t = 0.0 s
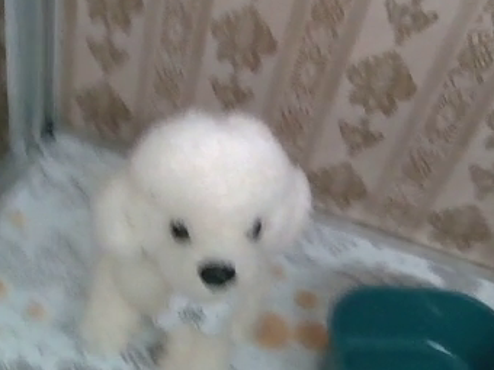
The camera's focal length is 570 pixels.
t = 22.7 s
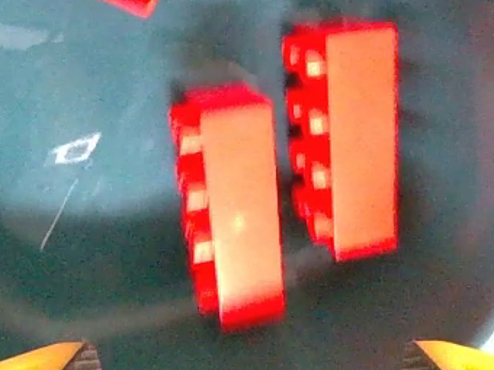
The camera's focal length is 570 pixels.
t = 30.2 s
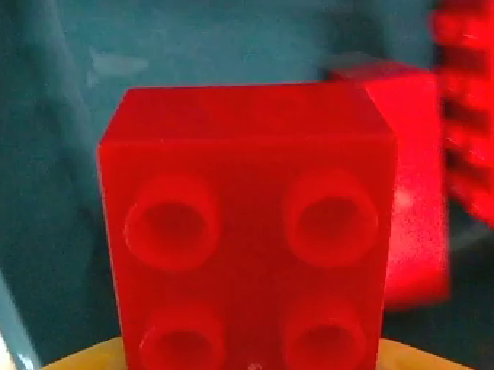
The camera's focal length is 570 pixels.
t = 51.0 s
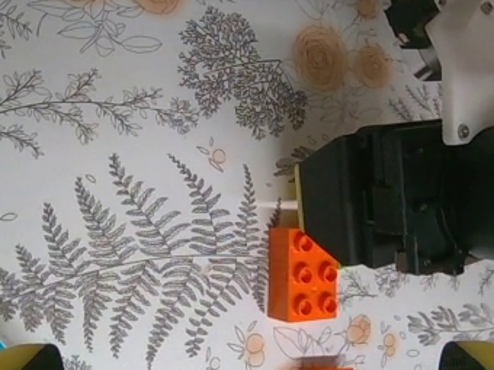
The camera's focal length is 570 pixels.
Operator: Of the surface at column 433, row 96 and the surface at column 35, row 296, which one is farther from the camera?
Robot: The surface at column 433, row 96.
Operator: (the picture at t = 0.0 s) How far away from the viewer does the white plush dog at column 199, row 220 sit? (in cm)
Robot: 33.3 cm.
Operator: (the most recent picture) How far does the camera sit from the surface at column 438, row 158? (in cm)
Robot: 23.4 cm.
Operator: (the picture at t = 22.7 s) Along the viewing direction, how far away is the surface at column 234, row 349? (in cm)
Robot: 17.6 cm.
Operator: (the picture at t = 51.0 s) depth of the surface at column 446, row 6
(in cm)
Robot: 23.1 cm.
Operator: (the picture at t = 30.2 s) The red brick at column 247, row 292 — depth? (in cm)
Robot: 6.7 cm.
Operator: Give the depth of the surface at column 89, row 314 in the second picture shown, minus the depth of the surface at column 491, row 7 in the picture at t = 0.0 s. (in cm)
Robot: -29.4 cm.
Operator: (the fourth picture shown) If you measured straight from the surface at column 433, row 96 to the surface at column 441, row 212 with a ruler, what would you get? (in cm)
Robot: 17.1 cm.
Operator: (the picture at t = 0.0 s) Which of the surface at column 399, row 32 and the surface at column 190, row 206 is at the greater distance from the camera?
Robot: The surface at column 399, row 32.
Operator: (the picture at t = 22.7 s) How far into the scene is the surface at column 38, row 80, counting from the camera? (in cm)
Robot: 16.1 cm.
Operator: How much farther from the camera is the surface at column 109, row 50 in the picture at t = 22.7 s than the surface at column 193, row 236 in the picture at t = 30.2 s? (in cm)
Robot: 9.9 cm.
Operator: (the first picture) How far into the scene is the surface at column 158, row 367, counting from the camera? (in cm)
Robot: 43.6 cm.
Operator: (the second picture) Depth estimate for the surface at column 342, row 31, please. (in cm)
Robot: 14.8 cm.
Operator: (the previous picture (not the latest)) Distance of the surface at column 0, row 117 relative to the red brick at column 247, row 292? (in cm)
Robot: 8.4 cm.
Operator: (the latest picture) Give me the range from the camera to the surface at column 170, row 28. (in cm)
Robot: 28.1 cm.
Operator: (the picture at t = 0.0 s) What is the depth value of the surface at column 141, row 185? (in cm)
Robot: 34.3 cm.
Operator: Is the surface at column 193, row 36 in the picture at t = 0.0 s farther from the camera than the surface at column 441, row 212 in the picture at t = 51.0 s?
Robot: Yes.
